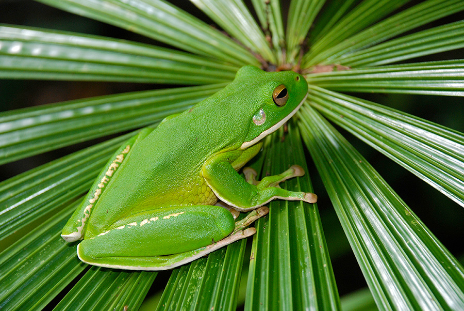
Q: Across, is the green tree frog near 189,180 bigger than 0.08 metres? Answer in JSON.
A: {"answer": false}
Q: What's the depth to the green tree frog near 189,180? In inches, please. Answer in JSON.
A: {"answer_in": 5}
